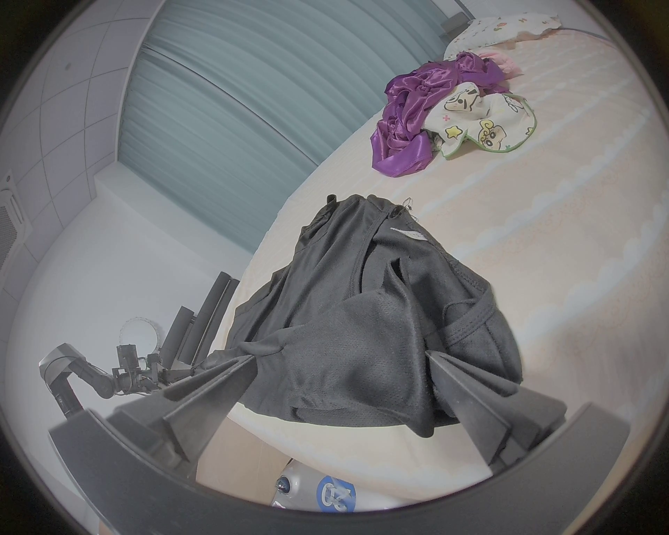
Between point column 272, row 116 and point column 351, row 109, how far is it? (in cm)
66.6 centimetres or so.
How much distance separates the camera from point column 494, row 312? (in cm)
Maybe 8.5 centimetres.
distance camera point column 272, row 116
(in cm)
About 120.3 centimetres.
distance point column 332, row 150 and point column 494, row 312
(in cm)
About 167.8 centimetres.
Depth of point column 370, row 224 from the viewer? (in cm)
22.4 centimetres from the camera.
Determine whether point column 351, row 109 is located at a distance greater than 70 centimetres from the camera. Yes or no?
yes
